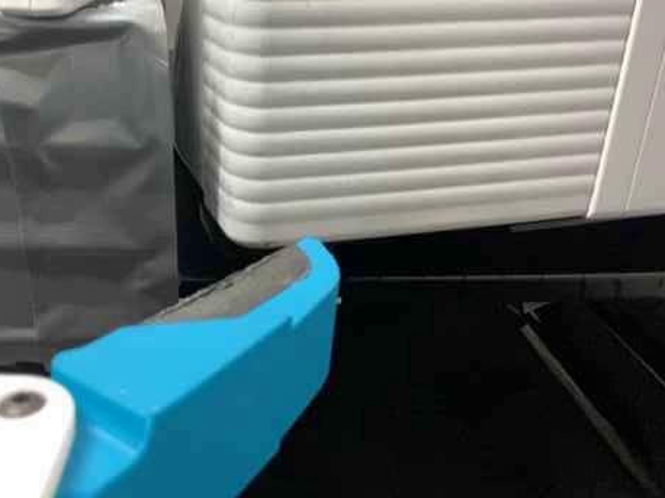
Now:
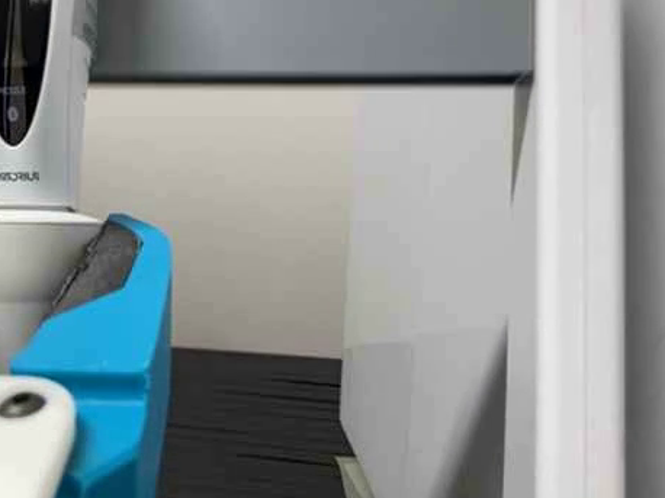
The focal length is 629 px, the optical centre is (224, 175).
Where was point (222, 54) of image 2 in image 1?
out of view
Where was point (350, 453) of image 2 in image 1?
hidden
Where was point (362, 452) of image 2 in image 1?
hidden
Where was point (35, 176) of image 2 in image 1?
out of view
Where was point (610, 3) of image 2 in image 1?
out of view
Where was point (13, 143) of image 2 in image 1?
out of view
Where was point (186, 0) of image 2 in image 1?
out of view
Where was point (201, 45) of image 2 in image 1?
out of view
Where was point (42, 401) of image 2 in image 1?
on the gripper
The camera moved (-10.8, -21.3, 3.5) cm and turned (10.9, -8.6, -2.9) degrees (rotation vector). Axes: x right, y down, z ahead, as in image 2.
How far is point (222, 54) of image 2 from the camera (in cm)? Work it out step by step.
Match in image 1: out of view, so can't triangulate
Depth by eye: about 19.5 cm
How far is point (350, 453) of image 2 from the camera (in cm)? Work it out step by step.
Match in image 1: hidden, so can't triangulate
Depth by eye: about 54.4 cm
